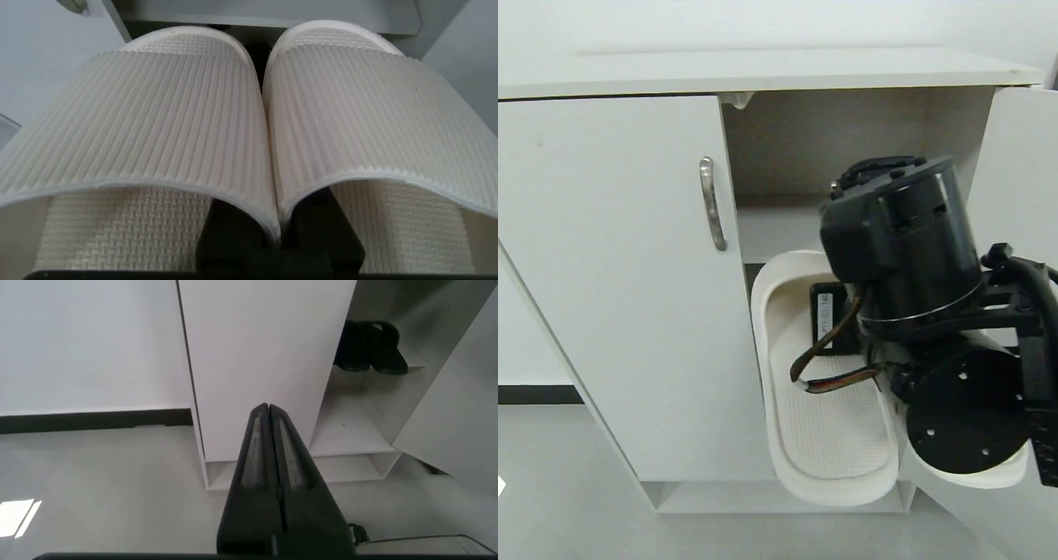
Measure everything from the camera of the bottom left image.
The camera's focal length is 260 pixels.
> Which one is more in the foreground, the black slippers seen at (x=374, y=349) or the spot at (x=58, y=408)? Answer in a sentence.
In this photo, of the black slippers seen at (x=374, y=349) and the spot at (x=58, y=408), the one closer to the camera is the black slippers seen at (x=374, y=349).
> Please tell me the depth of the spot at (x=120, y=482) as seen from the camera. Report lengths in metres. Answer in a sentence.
Relative to the camera, the spot at (x=120, y=482) sits at a depth of 0.649 m.
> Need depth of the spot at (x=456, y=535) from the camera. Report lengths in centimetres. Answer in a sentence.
Along the camera's viewing axis, the spot at (x=456, y=535) is 57.6 cm out.
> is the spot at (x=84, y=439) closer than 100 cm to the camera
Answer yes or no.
Yes
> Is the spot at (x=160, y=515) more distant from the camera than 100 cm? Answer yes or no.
No
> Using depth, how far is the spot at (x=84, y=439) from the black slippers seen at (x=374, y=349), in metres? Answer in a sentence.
The Euclidean distance from the spot at (x=84, y=439) to the black slippers seen at (x=374, y=349) measures 0.785 m.
